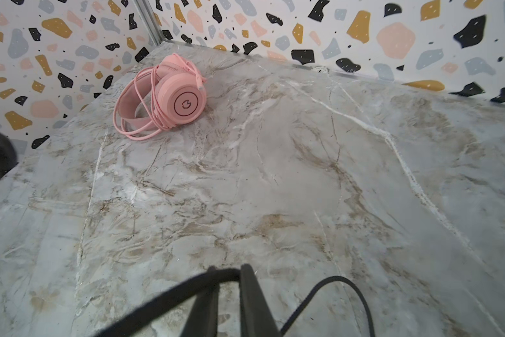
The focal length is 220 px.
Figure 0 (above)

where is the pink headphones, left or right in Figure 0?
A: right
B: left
B: left
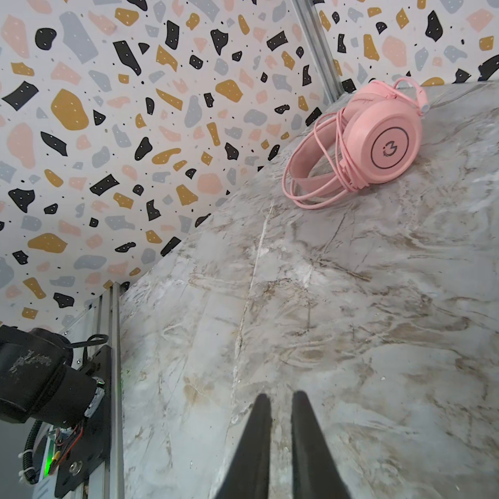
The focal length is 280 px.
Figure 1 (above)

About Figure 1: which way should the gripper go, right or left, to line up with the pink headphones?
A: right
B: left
A: right
